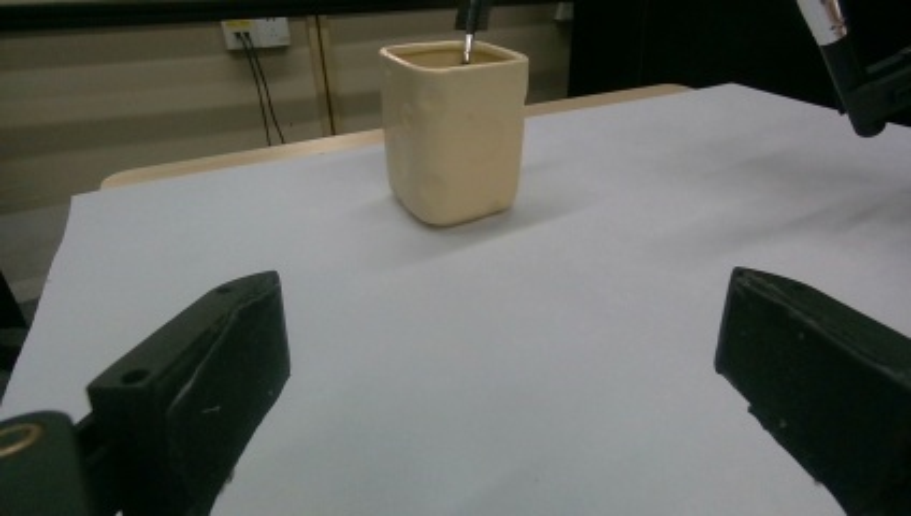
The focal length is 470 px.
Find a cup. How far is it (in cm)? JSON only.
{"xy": [454, 102], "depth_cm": 27.7}
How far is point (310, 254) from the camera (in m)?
0.306
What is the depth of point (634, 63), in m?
1.469
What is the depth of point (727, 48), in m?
1.192
